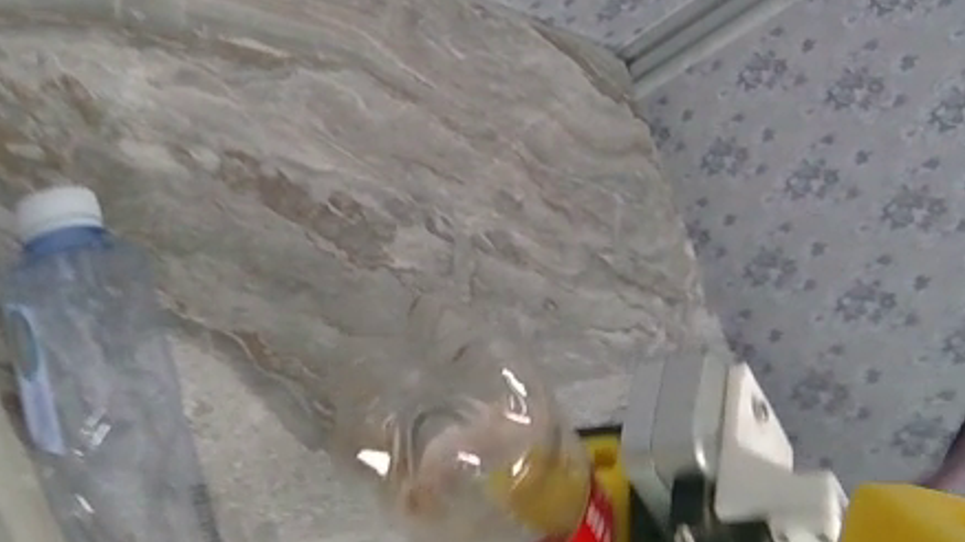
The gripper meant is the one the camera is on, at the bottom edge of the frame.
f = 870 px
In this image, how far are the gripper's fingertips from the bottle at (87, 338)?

258 mm

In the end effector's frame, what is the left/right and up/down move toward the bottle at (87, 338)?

119 mm left; 111 mm down

